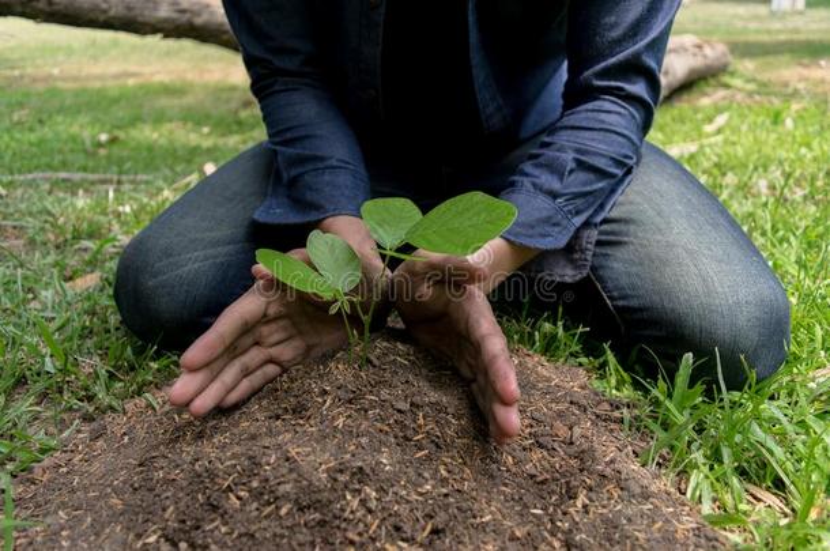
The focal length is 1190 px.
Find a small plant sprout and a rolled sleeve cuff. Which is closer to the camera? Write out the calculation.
Small plant sprout: pixel (389, 236), depth ≈ 94.1 cm
Rolled sleeve cuff: pixel (313, 197), depth ≈ 113.4 cm
Depths: 94.1 < 113.4
Closer to the camera: small plant sprout
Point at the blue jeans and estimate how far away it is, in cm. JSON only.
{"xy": [621, 297], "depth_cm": 113.6}
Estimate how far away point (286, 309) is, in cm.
104.3
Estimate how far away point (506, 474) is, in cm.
93.4
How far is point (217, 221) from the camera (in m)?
1.238
